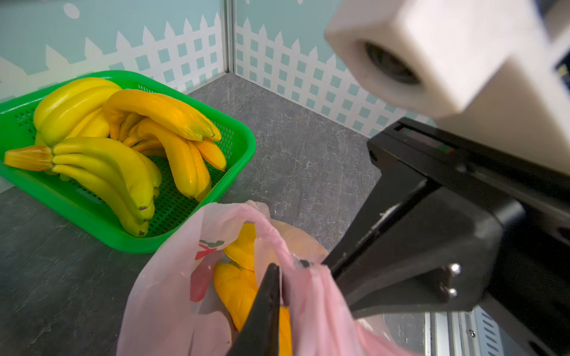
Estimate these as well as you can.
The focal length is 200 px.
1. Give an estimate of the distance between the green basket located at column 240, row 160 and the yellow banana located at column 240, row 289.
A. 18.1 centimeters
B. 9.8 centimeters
A
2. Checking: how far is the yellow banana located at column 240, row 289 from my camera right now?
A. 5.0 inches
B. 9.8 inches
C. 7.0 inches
B
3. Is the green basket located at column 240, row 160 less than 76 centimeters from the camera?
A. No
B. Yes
B
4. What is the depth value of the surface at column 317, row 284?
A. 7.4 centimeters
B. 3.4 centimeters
A
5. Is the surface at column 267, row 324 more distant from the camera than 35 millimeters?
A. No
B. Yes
B
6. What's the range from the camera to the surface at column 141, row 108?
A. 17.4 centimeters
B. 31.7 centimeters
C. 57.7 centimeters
B
